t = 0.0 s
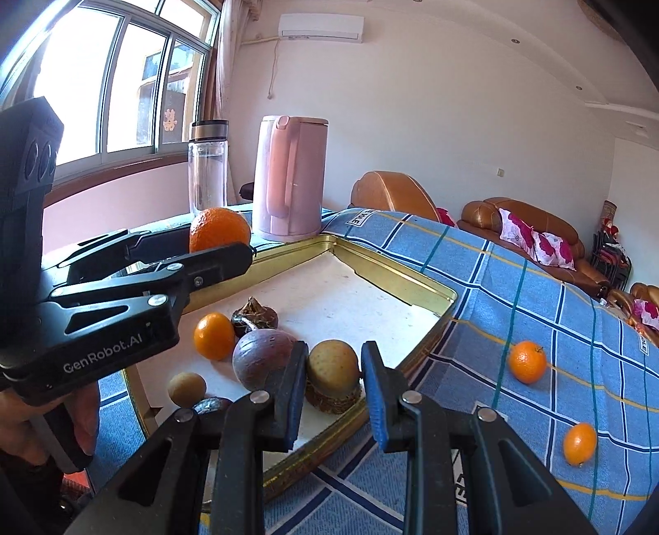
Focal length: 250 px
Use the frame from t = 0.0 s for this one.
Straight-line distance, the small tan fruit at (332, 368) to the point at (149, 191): 1.68 metres.
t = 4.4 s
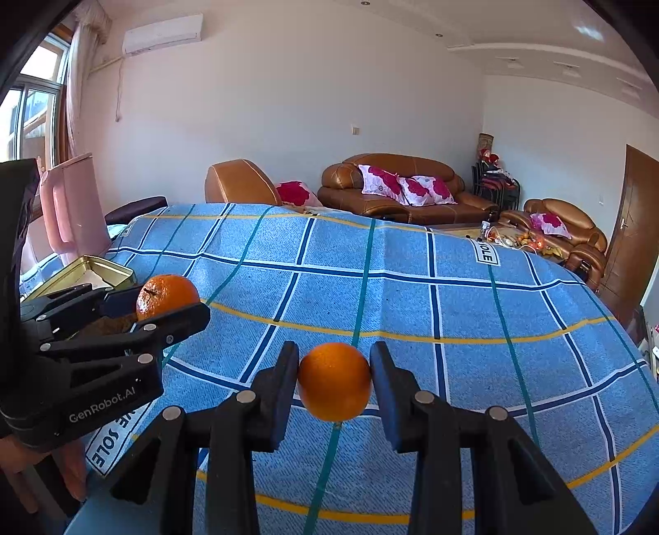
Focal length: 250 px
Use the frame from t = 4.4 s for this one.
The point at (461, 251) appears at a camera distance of 0.28 metres.
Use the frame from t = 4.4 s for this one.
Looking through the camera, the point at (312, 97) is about 2.09 metres away.
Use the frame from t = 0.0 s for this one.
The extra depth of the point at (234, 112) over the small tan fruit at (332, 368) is 1.88 metres.
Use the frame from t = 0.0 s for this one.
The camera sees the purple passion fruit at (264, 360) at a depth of 0.15 metres.
